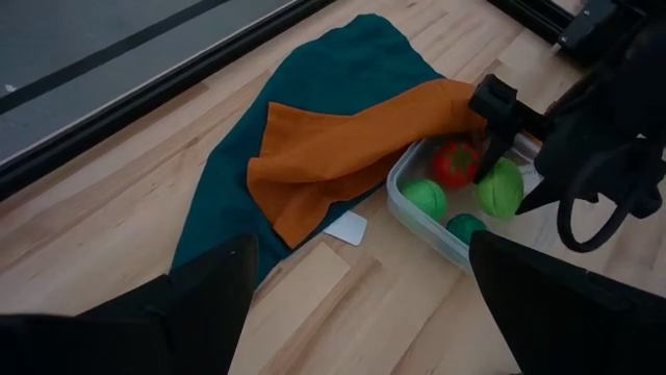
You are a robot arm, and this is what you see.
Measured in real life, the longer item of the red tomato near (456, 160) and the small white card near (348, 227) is the red tomato.
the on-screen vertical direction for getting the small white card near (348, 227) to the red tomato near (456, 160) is up
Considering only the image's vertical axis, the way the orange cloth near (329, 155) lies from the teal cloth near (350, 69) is down.
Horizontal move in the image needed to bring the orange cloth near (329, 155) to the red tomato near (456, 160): right.
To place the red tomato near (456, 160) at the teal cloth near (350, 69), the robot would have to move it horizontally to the left in the image.
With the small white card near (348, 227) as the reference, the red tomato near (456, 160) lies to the right in the picture.
